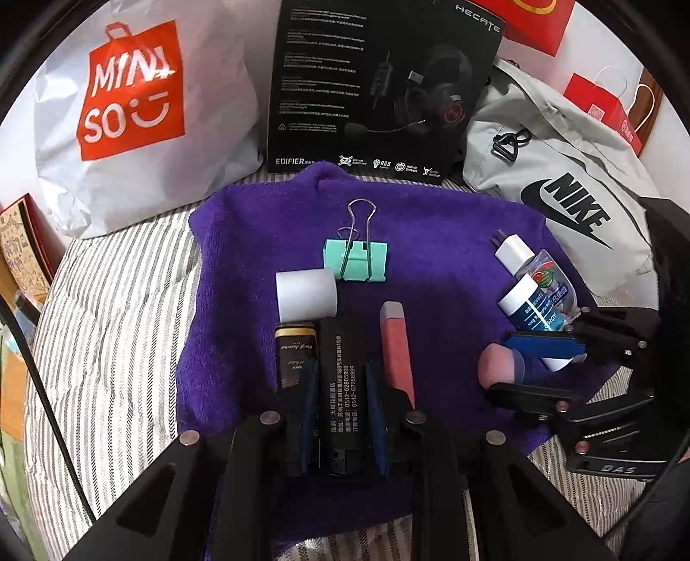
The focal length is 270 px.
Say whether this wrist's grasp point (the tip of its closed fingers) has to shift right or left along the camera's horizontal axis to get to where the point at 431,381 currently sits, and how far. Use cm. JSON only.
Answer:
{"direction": "right", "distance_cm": 5.4}

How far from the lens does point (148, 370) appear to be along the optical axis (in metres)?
0.12

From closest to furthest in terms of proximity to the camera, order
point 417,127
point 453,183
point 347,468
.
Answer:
point 347,468 → point 417,127 → point 453,183

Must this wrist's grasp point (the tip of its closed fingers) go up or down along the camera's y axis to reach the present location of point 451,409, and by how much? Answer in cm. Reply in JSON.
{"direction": "down", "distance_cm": 3.0}

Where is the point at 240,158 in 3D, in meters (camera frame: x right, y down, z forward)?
(-0.093, -0.132, 0.208)

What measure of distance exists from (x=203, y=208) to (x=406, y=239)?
159 mm

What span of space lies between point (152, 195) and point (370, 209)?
179mm

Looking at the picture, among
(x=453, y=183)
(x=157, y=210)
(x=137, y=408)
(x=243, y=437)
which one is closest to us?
(x=243, y=437)

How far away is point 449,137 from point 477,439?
0.944 ft

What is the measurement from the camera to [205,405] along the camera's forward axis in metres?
0.09

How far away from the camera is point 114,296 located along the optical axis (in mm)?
145

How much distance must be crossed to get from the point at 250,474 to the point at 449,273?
0.631 ft

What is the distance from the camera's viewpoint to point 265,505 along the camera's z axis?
47 mm

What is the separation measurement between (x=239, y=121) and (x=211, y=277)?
14.7 centimetres

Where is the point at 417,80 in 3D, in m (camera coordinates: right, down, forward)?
(0.071, -0.204, 0.176)

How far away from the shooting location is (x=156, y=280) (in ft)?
0.52

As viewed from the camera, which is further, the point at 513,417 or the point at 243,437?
the point at 513,417

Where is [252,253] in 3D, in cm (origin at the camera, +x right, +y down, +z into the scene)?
(-5.8, -3.0, 16.6)

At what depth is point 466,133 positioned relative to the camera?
0.25 m

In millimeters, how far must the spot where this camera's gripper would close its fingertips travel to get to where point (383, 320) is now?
39

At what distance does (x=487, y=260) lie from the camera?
0.22m

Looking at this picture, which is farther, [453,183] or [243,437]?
[453,183]

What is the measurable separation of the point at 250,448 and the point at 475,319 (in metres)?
0.17

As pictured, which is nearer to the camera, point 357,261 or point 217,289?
point 217,289

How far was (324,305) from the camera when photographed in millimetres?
140

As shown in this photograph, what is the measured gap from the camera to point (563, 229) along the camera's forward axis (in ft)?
0.75

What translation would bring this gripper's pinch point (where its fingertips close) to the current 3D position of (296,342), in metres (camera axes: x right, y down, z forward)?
(-0.023, -0.012, 0.006)
